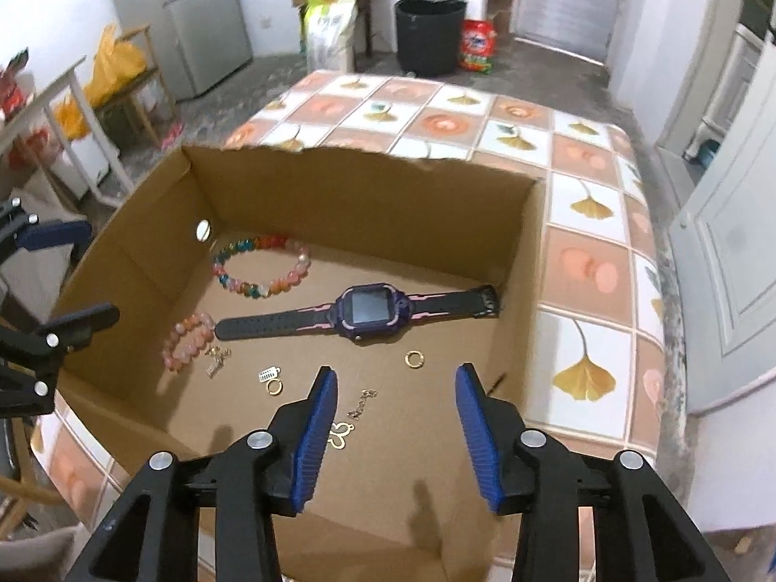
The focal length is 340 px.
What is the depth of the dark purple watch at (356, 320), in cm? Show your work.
Real size: about 4.1 cm
Edge pixels: (351, 287), (360, 339)
Size in the image = sqrt((360 - 351)^2 + (339 - 287)^2) = 53 px
Depth = focal length * real size / size in the image = 340 * 4.1 / 53 = 26.3 cm
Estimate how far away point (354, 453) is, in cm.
21.1
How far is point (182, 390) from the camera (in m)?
0.234
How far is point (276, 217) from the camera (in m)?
0.282
